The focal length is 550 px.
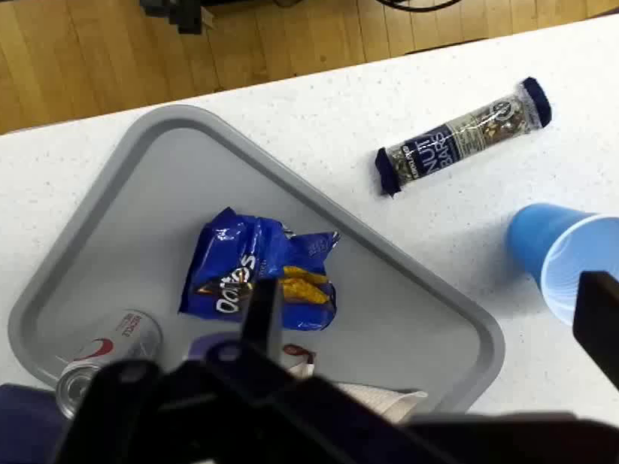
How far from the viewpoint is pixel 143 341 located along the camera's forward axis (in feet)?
1.647

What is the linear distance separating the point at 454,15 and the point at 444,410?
1090 millimetres

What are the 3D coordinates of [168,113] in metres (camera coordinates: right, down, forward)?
(-0.115, -0.098, 0.459)

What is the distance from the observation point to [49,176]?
0.489 m

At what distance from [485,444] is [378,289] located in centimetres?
43.3

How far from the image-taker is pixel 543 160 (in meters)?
0.495

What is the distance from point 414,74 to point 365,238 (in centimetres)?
14.8

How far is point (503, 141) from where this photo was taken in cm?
48.6

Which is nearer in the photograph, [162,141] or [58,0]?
[162,141]

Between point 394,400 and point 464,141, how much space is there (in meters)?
0.261

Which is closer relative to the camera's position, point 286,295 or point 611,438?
point 611,438

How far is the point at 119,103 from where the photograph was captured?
1.363 metres

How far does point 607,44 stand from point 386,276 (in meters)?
0.277

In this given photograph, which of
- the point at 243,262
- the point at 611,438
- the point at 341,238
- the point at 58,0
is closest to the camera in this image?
the point at 611,438

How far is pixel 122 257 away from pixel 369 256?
0.745ft

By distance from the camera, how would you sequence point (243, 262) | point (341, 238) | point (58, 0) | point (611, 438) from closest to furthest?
point (611, 438)
point (243, 262)
point (341, 238)
point (58, 0)

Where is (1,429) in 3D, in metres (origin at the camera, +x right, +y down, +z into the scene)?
(-0.296, 0.190, 0.535)

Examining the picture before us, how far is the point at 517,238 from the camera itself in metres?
0.475

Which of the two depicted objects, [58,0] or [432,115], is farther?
[58,0]

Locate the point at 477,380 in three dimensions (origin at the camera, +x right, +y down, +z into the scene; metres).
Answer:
(0.167, 0.148, 0.541)

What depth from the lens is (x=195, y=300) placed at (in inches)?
18.41

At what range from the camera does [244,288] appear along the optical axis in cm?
45.6

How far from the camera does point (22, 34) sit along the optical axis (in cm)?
129.7
